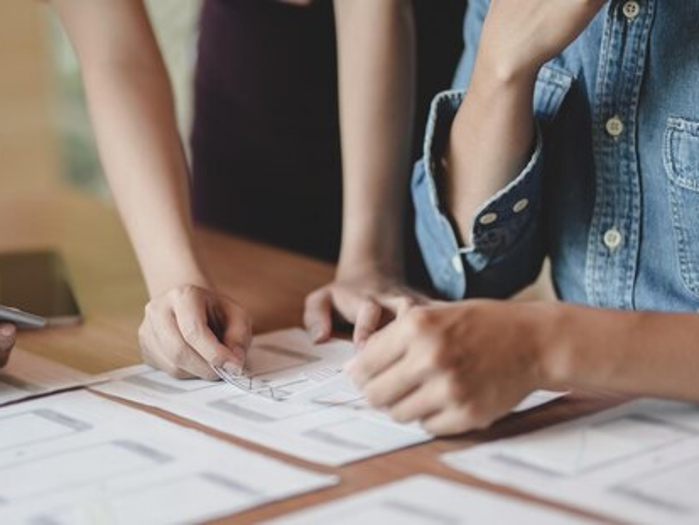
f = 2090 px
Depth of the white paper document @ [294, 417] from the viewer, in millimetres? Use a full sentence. The white paper document @ [294, 417] is at a depth of 1276 millimetres.
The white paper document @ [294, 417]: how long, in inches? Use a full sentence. The overall length of the white paper document @ [294, 417] works out to 11.3 inches.
